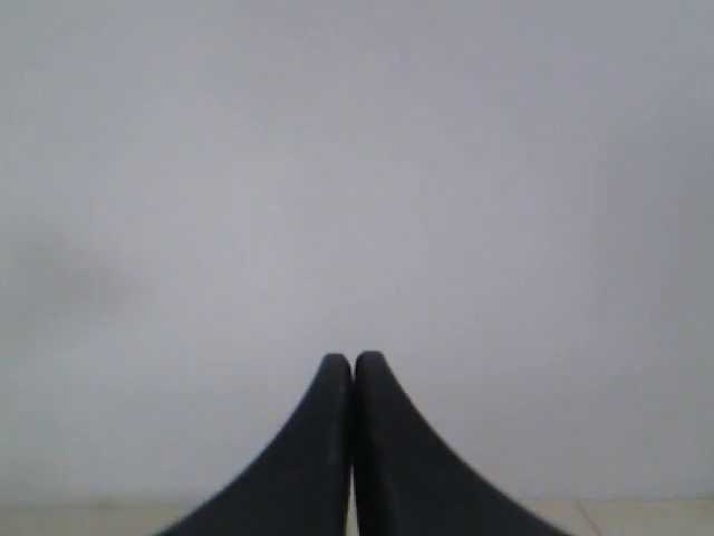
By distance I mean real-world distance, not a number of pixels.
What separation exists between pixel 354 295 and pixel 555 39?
34.9cm

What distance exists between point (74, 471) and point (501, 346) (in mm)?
525

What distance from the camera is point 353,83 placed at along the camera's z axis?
57.7 cm

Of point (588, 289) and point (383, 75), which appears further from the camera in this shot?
point (588, 289)

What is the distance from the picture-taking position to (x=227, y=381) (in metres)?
0.641

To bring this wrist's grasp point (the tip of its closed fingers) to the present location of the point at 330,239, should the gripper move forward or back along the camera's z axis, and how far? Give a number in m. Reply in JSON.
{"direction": "forward", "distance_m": 0.493}

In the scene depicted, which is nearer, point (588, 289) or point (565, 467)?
point (588, 289)

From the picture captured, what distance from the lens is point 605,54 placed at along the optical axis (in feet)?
1.942

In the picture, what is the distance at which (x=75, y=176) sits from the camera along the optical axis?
57.8 cm

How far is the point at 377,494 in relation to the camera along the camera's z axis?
0.072 metres

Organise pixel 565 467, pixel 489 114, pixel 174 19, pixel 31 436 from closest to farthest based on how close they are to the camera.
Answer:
1. pixel 174 19
2. pixel 489 114
3. pixel 31 436
4. pixel 565 467

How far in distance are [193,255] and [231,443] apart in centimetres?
23.4

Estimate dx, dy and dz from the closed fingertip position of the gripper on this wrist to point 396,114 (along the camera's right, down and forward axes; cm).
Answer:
(4.4, -17.2, 46.7)

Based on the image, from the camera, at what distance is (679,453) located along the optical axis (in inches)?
27.95

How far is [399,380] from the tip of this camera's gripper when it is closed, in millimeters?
557

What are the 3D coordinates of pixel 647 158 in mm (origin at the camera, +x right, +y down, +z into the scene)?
(326, -98, 620)

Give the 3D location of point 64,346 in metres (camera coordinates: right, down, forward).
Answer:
(-0.324, 0.112, 0.616)

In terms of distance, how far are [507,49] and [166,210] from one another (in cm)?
39.9

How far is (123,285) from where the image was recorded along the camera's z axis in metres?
0.607

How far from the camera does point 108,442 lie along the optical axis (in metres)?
0.646

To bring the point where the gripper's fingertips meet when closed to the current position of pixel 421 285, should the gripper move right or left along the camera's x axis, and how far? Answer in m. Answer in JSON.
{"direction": "right", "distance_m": 0.076}

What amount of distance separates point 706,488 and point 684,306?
26.1 centimetres

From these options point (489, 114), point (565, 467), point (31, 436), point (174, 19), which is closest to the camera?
point (174, 19)

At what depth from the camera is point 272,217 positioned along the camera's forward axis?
23.74 inches

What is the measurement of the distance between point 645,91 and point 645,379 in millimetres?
344

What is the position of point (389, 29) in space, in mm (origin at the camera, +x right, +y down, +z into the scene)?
(35, -222, 568)
